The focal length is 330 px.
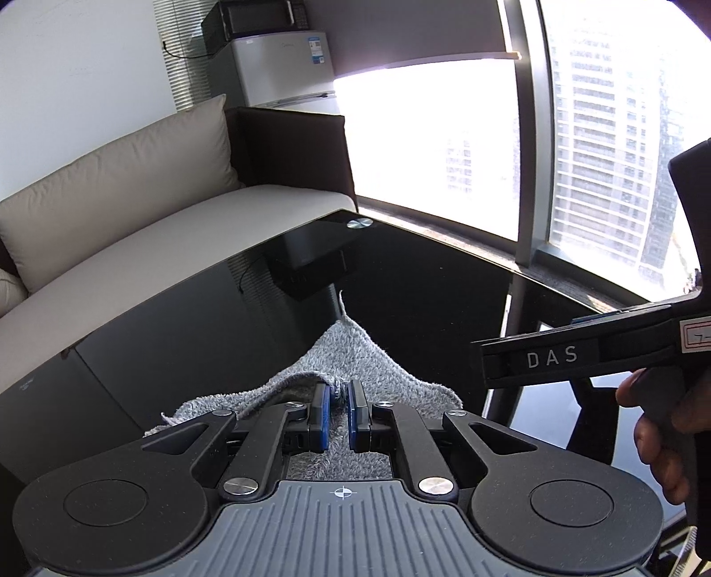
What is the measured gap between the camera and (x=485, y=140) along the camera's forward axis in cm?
102.8

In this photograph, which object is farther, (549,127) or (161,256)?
(549,127)

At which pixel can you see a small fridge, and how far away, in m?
(285, 67), 1.146 m

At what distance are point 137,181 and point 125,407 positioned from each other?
97.7 centimetres

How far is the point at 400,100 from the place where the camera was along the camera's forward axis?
1.211 m

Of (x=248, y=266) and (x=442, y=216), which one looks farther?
(x=442, y=216)

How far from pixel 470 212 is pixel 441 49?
0.684 m

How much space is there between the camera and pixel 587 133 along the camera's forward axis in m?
0.731

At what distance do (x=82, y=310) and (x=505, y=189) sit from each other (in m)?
1.363

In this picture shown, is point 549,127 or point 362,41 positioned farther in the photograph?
point 362,41

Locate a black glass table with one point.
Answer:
(178, 337)

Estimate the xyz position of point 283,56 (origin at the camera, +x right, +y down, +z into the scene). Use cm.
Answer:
(-25.6, -114.0, 111.7)

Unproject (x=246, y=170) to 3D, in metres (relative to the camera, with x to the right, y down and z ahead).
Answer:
(-0.355, -0.545, 1.124)

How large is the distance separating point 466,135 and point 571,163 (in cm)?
42.0

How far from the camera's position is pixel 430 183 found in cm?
137.7

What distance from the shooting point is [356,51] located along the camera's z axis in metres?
1.119

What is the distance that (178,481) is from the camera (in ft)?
0.195

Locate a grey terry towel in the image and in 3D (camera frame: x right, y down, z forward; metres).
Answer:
(356,355), at (0.011, 0.030, 0.260)

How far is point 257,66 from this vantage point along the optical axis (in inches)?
42.62

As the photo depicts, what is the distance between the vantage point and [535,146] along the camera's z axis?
852 mm

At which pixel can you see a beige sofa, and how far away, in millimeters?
(147,249), 748 millimeters

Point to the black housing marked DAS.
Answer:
(551, 355)
